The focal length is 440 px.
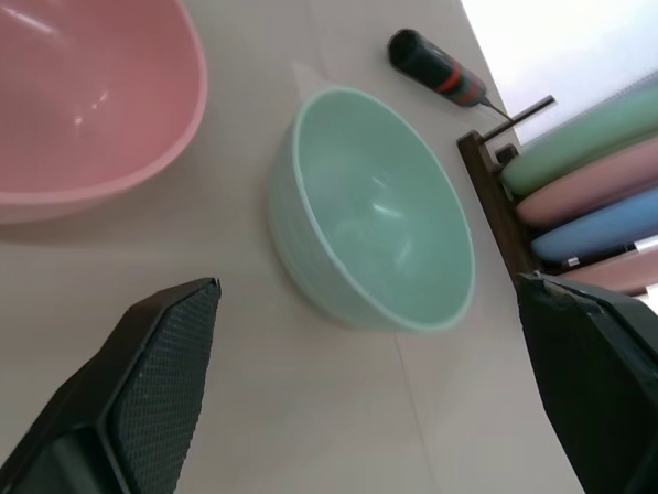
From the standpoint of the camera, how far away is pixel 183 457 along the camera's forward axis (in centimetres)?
8.0

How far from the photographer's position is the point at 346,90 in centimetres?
23.3

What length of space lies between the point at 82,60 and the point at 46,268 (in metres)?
0.100

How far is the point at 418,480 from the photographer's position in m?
0.254

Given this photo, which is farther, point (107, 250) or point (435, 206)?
point (435, 206)

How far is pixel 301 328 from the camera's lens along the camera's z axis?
234 mm

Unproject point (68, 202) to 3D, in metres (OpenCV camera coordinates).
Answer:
(-0.078, -0.013, 0.129)

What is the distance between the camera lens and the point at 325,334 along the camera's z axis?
0.245m

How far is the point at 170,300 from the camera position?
8.0cm

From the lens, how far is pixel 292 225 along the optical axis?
0.190 metres

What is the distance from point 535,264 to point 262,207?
1.041 ft

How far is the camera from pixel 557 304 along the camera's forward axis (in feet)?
0.269

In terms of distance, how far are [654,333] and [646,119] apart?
37.1 cm

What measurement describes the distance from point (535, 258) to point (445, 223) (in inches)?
8.03

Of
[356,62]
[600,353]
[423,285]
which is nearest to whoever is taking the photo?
[600,353]

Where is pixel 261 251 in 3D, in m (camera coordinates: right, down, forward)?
(-0.036, 0.003, 0.234)

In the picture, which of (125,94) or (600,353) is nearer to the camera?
(600,353)

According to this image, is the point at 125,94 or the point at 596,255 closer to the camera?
the point at 125,94

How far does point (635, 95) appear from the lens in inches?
14.01

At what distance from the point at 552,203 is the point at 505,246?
72 millimetres

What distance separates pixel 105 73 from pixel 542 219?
0.383 meters

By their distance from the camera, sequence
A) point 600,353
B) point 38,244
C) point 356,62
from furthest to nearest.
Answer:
1. point 356,62
2. point 38,244
3. point 600,353

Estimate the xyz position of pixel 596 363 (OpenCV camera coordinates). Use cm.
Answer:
(4.3, 1.9, 6.9)
